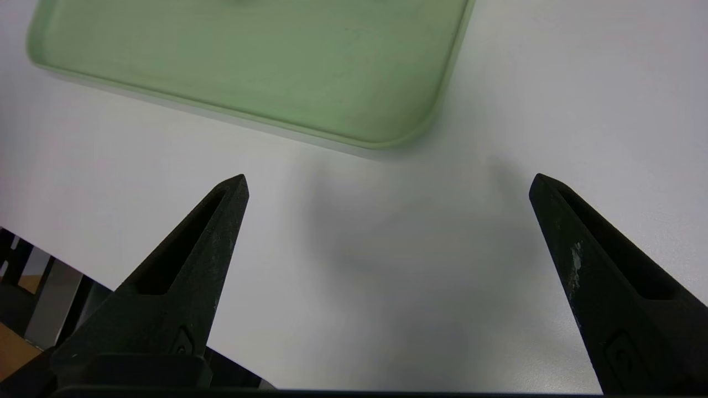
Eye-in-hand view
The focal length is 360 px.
1. Guess how far the green tray at 276,61 is from the lens. Use cm. Leave out the unit.
23.3
2. I want to know how far pixel 475,169 is from the camera. Use cm. Leave out the unit.
18.3
3. I need to know which is nearer the camera, pixel 259,192 or pixel 134,160.
pixel 259,192
